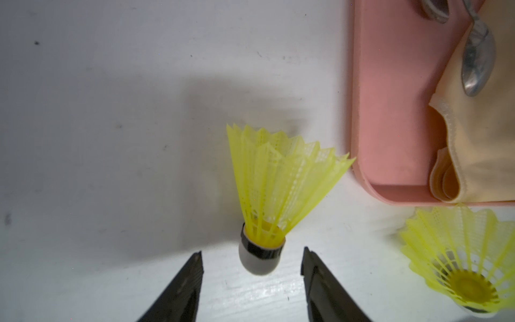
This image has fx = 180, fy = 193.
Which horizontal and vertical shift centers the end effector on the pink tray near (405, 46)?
4.4 in to the right, 3.8 in up.
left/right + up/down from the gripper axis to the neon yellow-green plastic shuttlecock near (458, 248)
5.9 in to the right, 1.1 in down.
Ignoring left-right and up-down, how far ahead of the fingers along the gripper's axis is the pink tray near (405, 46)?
3.7 in.
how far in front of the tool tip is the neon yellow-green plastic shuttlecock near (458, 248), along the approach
1.1 in.
